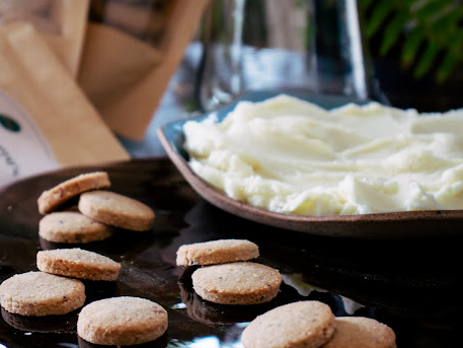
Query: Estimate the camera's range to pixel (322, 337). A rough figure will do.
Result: about 46 centimeters
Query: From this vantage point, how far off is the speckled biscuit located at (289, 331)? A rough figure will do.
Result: about 47 centimeters
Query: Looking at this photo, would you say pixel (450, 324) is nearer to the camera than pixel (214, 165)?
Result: yes
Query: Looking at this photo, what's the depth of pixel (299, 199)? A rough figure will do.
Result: about 58 centimeters
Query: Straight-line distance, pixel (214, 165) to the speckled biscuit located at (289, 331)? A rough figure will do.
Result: about 19 centimeters
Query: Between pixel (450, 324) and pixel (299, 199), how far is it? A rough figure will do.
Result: about 11 centimeters
